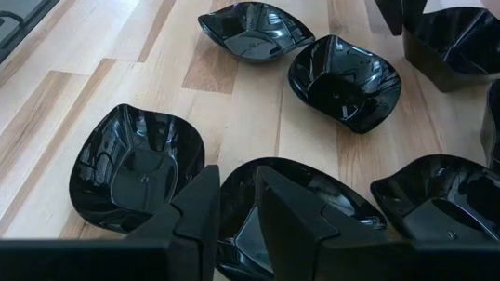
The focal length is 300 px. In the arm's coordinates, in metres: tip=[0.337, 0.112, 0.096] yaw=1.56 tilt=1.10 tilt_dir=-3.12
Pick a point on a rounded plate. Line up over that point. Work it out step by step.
Rounded plate: pixel (252, 238)
Going straight down, the gripper lands at: (237, 251)
Error right in the picture ≈ 0.010 m
Error up in the picture ≈ 0.009 m
Picture right, in the arm's axes = (cos(yaw), sin(yaw)) = (cos(1.56), sin(1.56)) = (0.011, 1.000)
Picture up, in the arm's axes = (-sin(yaw), cos(yaw)) = (-1.000, 0.011)
Move = error right × picture right + error up × picture up = 0.010 × (0.011, 1.000) + 0.009 × (-1.000, 0.011) = (-0.009, 0.010) m
Goal = tip + move = (0.337, 0.112) + (-0.009, 0.010) = (0.328, 0.122) m
Distance to move = √((-0.009)² + 0.010²) = 0.013 m
Already lined up (within 0.02 m)? 0.013 < 0.02, so yes
